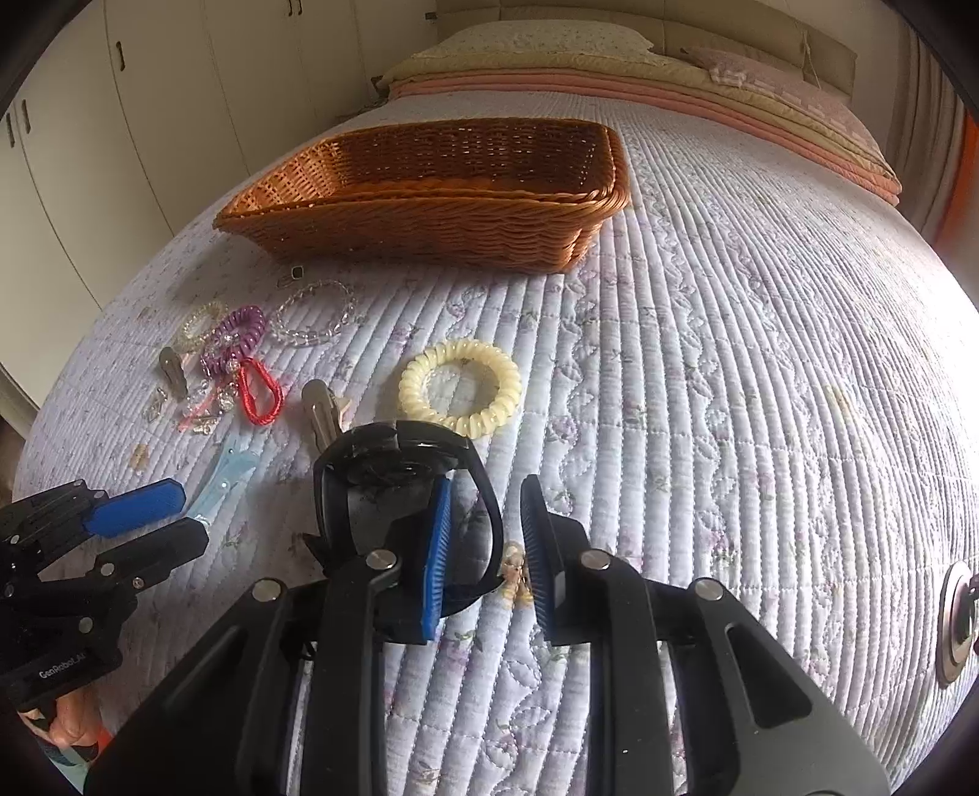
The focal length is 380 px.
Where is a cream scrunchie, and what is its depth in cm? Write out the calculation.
Position in the image: (413, 399)
Endpoints: (406, 367), (517, 403)
Size in the image = sqrt((517 - 406)^2 + (403 - 367)^2) = 117 px
Real size ≈ 5.3 cm
Depth = focal length * real size / size in the image = 380 * 5.3 / 117 = 17.2 cm
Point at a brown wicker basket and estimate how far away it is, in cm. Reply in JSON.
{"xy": [521, 195], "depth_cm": 15.6}
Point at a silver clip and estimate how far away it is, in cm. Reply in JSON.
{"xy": [171, 366], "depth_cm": 18.9}
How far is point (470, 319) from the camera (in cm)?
19.9
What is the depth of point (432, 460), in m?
0.13
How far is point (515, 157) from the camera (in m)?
0.28
